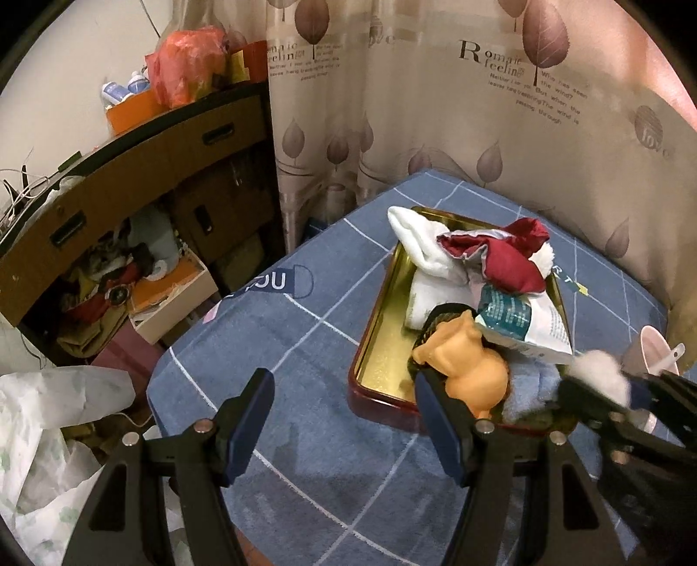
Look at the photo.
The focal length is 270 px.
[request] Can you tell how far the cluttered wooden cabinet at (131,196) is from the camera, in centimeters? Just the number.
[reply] 40.5
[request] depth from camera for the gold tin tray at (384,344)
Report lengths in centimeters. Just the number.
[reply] 22.8
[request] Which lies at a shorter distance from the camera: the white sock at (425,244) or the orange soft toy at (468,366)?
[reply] orange soft toy
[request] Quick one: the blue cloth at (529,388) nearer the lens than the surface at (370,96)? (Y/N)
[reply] Y.
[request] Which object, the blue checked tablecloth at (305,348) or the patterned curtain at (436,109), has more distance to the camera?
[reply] patterned curtain
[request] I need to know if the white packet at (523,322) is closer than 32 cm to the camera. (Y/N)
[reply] Y.
